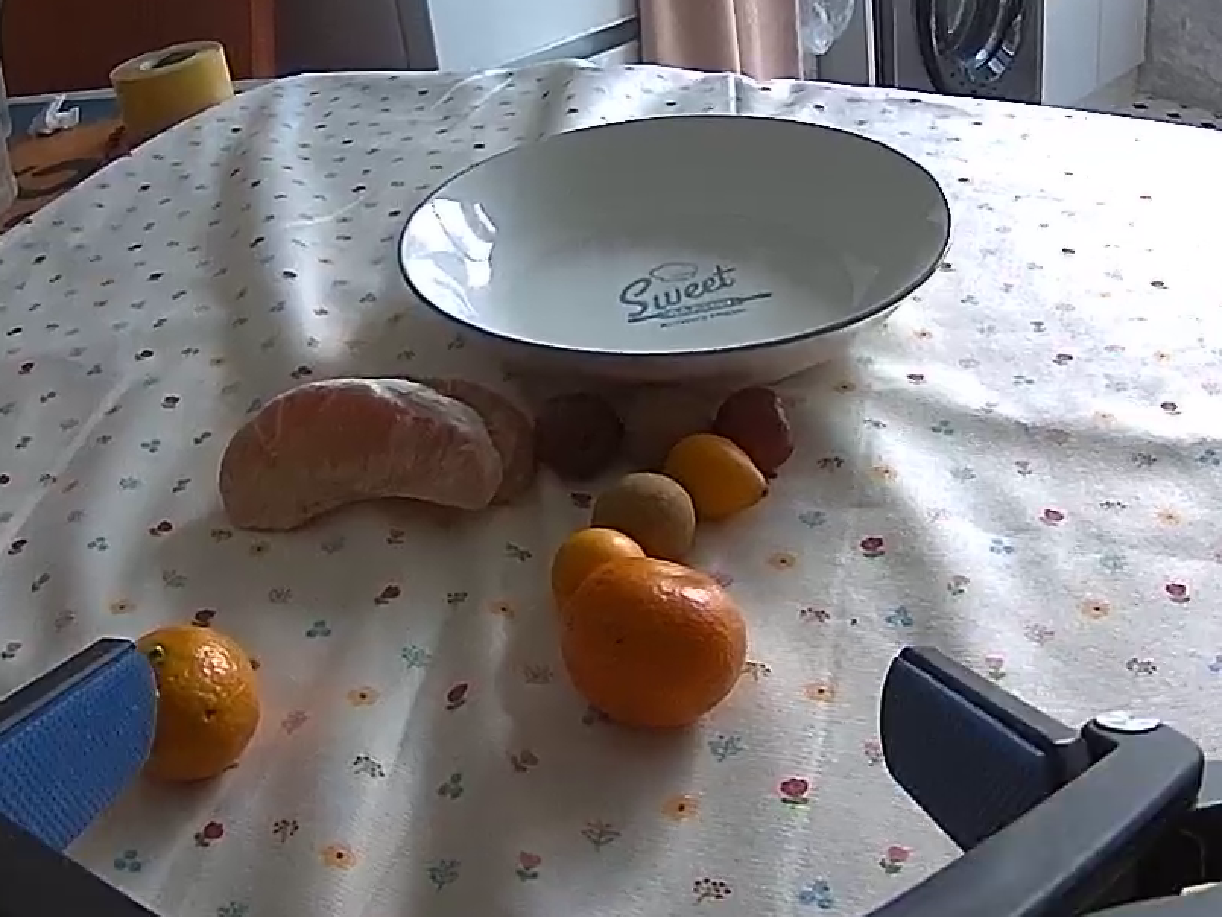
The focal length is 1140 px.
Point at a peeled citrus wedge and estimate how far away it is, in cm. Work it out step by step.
Pixel: (362, 452)
Edge pixels: (349, 380), (363, 504)
Size in pixels = √((363 − 349)² + (504 − 380)²) = 125 px
Physical size ≈ 3.9 cm
Distance = focal length × physical size / size in pixels = 1140 × 3.9 / 125 = 35.6 cm
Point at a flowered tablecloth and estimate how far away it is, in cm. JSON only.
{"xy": [1165, 441], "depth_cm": 31.7}
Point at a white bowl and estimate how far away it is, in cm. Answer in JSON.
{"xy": [481, 228], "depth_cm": 46.0}
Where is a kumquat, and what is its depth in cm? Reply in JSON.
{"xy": [595, 558], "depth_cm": 28.5}
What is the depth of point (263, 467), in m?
0.350
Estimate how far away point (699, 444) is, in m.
0.323
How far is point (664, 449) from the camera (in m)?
0.341
